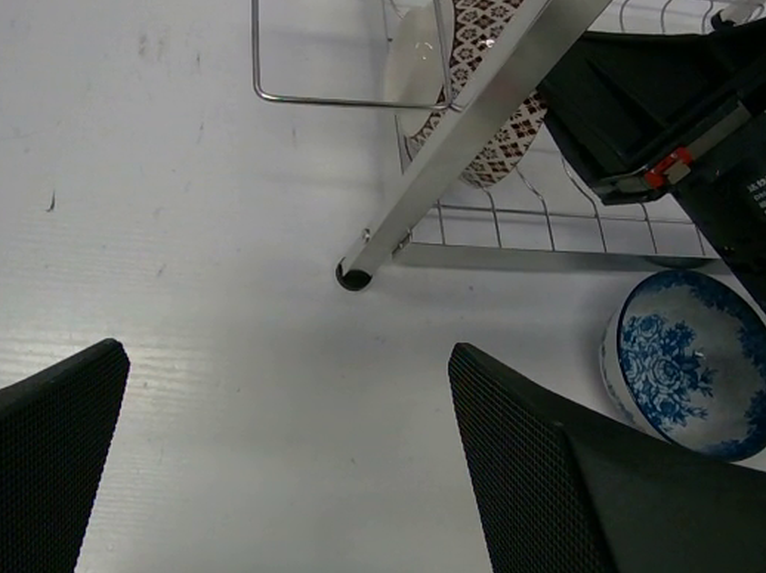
- remaining stroke from the jaw tips to the blue-white bowl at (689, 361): 13.1 centimetres
- the blue-white bowl offset from gripper (L/R): right by 26.5 centimetres
